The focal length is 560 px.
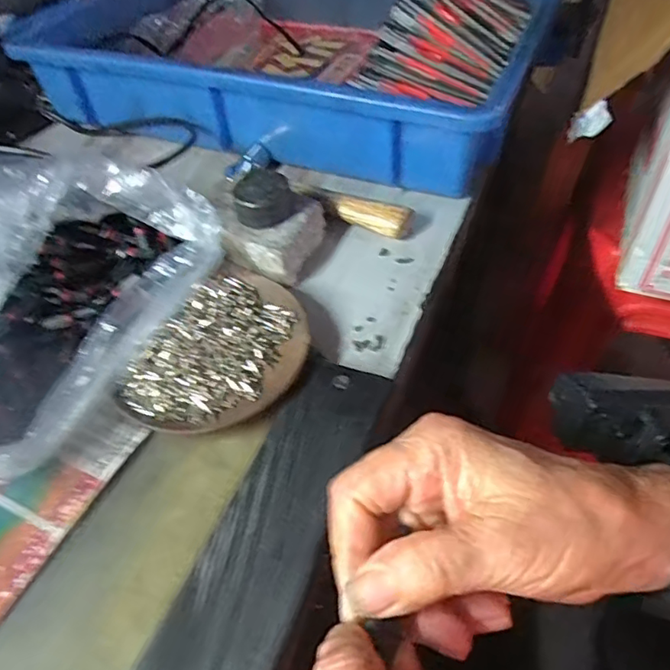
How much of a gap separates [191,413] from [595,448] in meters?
0.192

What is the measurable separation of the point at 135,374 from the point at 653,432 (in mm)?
249

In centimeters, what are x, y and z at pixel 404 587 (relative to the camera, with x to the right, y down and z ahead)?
(2.2, 8.3, 18.7)

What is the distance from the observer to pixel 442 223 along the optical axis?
1.308 ft

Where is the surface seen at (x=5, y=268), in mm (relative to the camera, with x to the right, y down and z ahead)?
(-198, -40, 327)

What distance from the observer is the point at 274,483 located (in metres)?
0.269

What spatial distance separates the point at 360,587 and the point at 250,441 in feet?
0.371

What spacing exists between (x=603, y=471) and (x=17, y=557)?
0.834ft

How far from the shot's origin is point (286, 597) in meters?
0.236

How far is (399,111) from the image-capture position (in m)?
0.364

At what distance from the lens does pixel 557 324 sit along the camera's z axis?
1041 millimetres

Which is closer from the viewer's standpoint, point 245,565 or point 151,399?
point 245,565

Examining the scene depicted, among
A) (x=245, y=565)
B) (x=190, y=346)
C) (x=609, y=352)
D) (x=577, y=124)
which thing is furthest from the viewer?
(x=609, y=352)

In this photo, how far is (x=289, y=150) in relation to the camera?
444mm

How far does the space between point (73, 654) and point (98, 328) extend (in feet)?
0.526

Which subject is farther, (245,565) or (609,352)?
(609,352)

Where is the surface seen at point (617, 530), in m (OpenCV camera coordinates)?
(0.095, 0.066, 0.195)

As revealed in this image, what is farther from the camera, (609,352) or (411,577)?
(609,352)

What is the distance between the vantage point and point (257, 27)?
62.7 centimetres

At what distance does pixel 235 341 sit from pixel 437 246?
6.15 inches

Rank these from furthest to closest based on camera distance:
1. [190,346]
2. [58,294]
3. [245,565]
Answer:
1. [58,294]
2. [190,346]
3. [245,565]

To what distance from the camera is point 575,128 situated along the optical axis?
16.94 inches

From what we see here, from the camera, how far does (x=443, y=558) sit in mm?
186
